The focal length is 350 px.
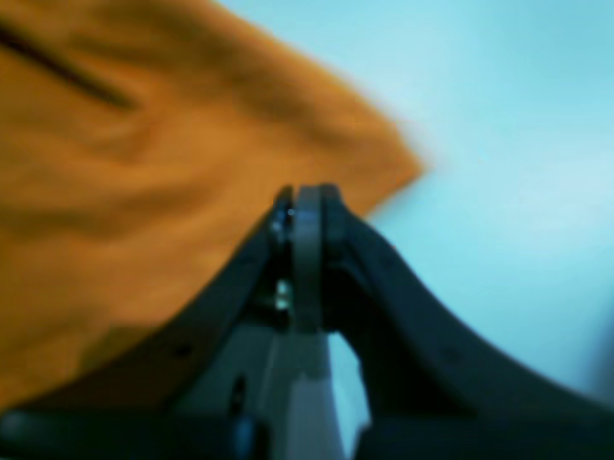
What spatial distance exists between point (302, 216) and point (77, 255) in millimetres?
109

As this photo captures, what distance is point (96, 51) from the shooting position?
155 millimetres

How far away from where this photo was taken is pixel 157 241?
0.481 feet

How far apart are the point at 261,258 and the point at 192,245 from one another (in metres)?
0.069

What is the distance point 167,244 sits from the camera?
0.146 metres

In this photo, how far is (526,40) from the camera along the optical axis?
0.129 m

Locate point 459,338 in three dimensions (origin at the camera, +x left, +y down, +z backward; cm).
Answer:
(-2.6, 1.9, -6.0)

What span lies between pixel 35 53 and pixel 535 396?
217 millimetres

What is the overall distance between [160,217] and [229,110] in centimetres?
5.4

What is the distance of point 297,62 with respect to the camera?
143 mm

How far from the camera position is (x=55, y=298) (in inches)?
5.63

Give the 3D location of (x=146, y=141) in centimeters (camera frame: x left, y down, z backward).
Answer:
(6.9, -3.8, -15.2)

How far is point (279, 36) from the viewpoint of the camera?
0.147m

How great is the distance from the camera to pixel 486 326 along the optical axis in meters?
0.125
